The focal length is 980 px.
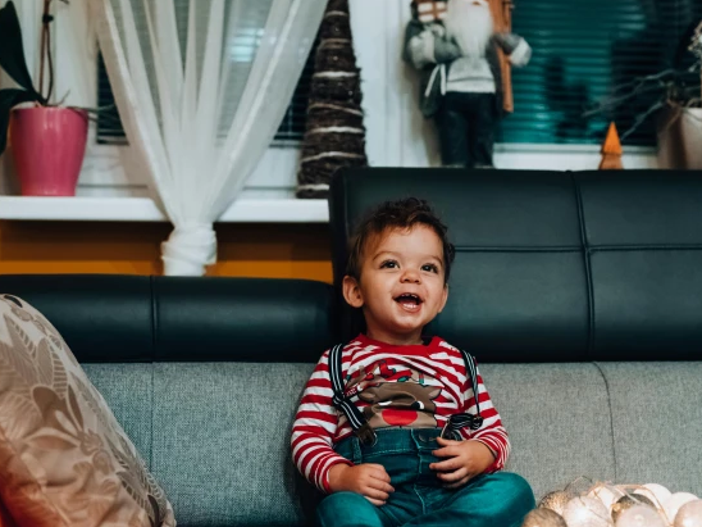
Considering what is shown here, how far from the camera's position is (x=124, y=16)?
7.73 feet

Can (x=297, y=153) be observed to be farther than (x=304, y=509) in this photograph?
Yes

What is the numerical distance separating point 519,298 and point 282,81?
0.85 m

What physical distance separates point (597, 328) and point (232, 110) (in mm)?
1039

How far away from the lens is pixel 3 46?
234cm

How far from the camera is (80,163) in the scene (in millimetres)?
2433

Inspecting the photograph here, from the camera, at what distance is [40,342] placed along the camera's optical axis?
149 centimetres

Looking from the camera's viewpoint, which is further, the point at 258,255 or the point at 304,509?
the point at 258,255

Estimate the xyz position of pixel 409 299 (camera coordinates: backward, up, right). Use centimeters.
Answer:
(-180, -7, 11)

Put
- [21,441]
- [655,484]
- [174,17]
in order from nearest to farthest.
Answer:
1. [21,441]
2. [655,484]
3. [174,17]

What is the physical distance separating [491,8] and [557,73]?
1.06ft

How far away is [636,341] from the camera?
1.95 metres

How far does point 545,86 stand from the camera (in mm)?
2731

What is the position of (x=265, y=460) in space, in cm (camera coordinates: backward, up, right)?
(-179, -36, -16)

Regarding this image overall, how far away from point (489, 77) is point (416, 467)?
1.19 m

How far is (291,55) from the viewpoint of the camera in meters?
2.40

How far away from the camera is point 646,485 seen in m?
1.62

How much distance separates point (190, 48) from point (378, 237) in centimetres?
83

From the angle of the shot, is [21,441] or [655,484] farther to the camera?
[655,484]

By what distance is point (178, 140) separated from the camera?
7.71 feet

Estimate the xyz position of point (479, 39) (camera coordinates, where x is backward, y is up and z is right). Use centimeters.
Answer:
(-248, 57, 33)

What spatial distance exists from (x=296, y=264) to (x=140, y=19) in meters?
0.71

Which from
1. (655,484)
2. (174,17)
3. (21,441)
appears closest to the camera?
(21,441)
